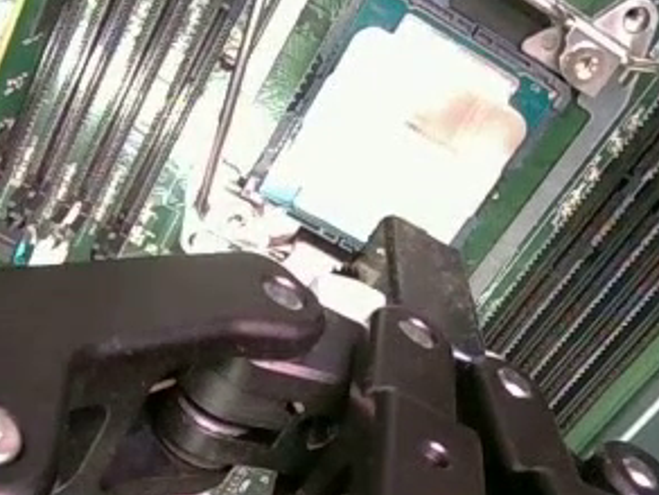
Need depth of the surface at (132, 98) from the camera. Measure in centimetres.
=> approximately 20.2 centimeters
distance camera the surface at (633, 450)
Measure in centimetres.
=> approximately 12.4 centimeters
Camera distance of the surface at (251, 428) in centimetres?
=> approximately 11.3 centimeters
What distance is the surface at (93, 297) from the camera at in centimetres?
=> approximately 9.7 centimeters
